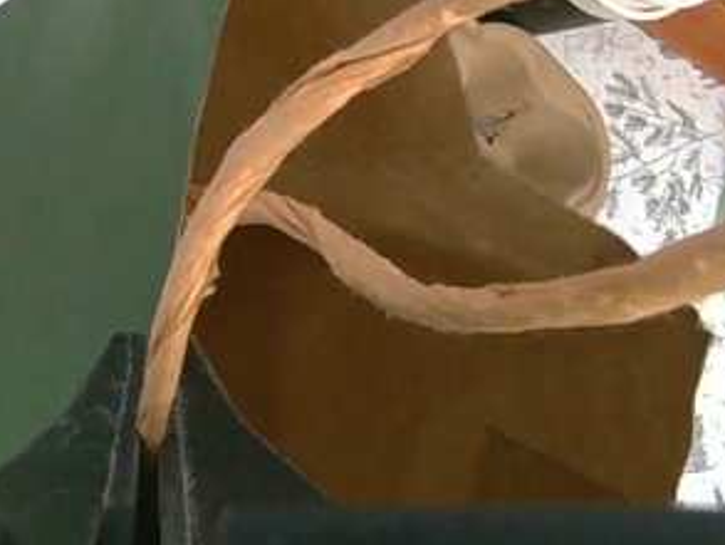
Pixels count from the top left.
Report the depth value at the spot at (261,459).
Its depth is about 97 millimeters.

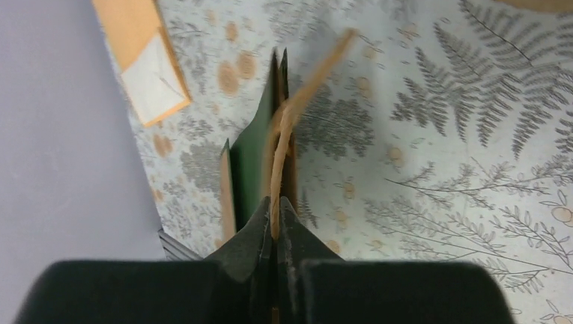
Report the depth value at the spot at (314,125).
Its depth is about 303 millimeters.

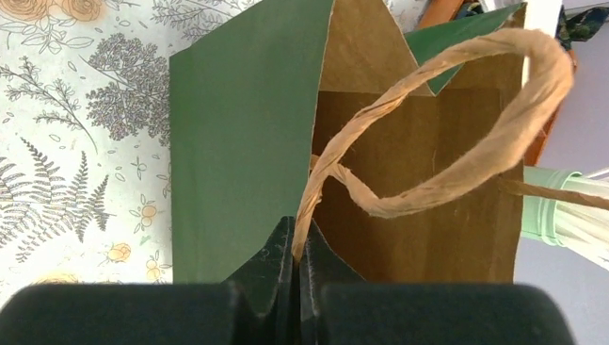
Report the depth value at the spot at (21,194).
Its depth is about 316 millimeters.

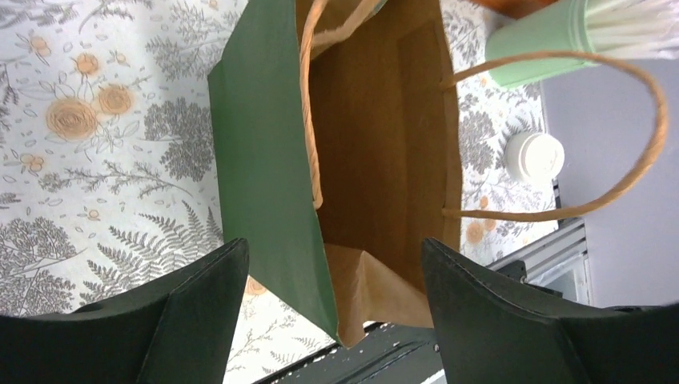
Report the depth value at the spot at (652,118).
Its depth is about 577 millimeters.

